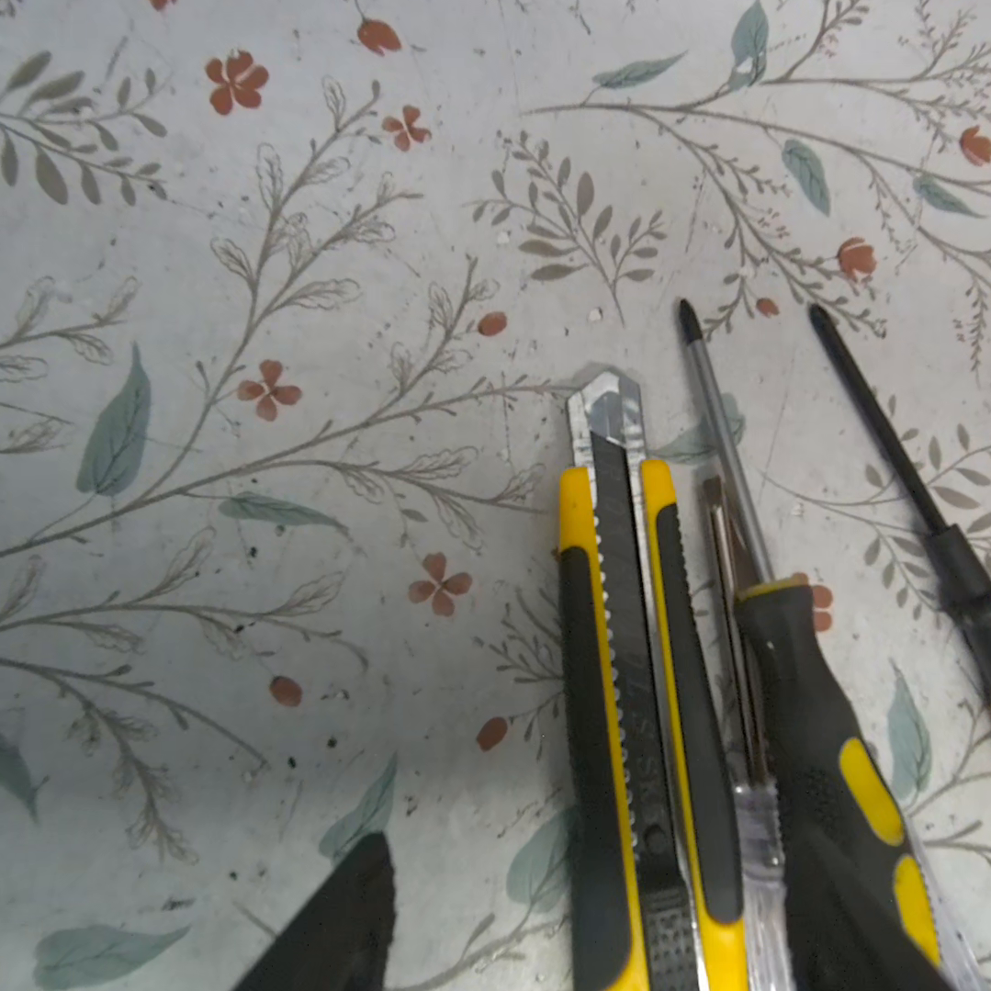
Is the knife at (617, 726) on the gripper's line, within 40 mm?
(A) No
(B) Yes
(B)
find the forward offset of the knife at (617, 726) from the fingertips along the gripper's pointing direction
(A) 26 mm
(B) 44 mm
(B)
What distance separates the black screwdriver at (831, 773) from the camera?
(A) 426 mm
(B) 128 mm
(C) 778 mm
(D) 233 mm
(B)
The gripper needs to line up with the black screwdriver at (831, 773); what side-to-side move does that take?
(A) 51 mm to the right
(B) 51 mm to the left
(A)
